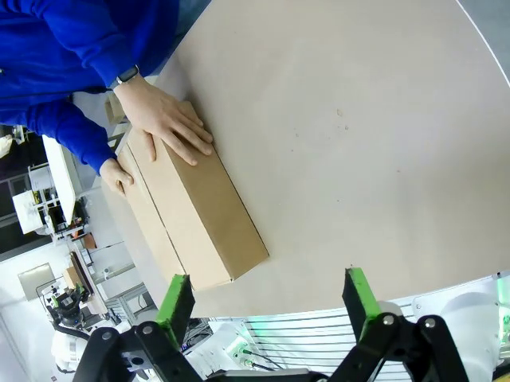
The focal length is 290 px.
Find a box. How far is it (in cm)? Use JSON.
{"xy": [201, 234], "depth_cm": 48.0}
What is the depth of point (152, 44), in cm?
59.3
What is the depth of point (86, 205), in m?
4.130
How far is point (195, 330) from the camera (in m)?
2.220
